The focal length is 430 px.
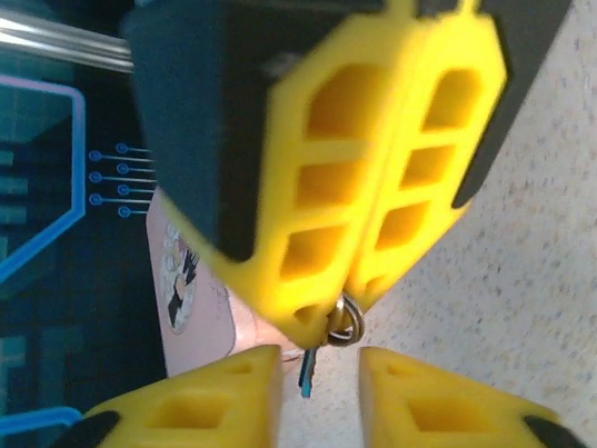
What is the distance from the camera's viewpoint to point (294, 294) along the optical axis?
0.07m

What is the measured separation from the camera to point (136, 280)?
2.068ft

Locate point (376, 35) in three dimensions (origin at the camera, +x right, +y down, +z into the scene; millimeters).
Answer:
(8, -20, 44)

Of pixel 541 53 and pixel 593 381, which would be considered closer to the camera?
pixel 541 53

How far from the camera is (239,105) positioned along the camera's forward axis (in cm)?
4.3

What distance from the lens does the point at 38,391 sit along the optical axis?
0.53 meters

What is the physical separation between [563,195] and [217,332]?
0.25 meters

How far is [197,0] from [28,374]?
24.15 inches

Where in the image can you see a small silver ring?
(345, 321)

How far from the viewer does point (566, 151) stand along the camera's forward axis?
19.9 centimetres

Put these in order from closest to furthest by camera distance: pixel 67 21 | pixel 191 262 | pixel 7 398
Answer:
pixel 191 262
pixel 7 398
pixel 67 21

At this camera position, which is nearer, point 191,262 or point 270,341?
point 270,341

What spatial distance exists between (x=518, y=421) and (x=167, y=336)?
1.393ft

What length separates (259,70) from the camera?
0.135 ft

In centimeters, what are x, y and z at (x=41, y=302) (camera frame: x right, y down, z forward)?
(-32.7, 10.1, 56.2)

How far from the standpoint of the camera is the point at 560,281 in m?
0.20

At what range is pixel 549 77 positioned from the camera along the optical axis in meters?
0.21

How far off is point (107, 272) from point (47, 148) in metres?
0.21
